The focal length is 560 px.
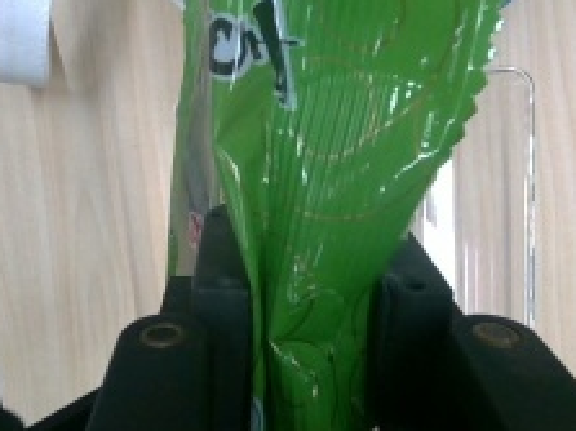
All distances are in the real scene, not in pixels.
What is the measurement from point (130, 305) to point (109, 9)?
0.545 feet

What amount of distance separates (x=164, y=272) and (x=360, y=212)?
26.0 centimetres

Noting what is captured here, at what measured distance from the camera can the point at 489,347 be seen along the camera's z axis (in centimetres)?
7.3

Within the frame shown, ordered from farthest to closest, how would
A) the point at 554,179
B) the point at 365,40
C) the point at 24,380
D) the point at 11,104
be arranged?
1. the point at 554,179
2. the point at 24,380
3. the point at 11,104
4. the point at 365,40

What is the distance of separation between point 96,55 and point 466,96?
0.27 metres

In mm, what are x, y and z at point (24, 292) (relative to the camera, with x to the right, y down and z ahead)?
(-151, 44, 311)

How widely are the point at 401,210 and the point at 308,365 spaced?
25 mm

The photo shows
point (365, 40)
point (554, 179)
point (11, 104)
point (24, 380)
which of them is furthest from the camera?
point (554, 179)

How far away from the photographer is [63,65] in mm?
298

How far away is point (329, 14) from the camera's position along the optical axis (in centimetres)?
6.8

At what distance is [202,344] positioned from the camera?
0.07m

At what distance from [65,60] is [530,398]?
296mm

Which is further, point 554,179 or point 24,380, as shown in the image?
point 554,179

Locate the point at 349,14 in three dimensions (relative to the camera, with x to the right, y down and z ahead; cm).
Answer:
(0.7, -2.4, 6.8)

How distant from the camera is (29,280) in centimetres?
31.0

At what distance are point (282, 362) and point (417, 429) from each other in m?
0.02

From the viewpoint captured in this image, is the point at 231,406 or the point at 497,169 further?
the point at 497,169

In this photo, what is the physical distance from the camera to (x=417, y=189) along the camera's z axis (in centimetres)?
7.6

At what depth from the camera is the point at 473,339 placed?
74mm

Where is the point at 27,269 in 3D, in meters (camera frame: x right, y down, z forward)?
(-0.148, 0.031, 0.309)

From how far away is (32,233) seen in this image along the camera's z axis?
30.7cm

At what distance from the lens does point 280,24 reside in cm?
6.8

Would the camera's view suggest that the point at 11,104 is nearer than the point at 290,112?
No
